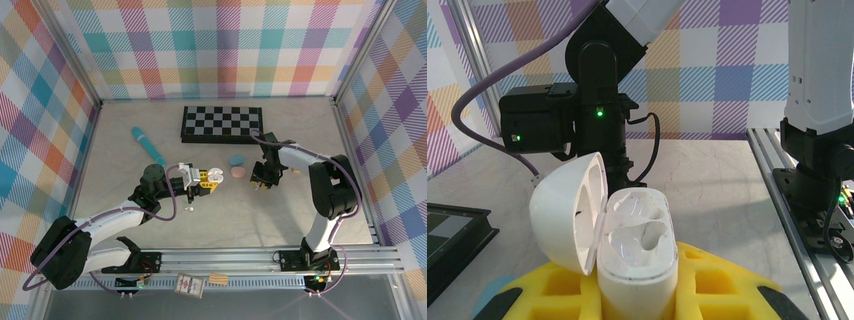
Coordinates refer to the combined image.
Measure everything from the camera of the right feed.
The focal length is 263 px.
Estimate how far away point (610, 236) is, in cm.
6.8
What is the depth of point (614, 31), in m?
0.23
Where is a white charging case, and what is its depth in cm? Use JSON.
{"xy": [637, 266], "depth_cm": 6.1}
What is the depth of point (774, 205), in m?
0.44
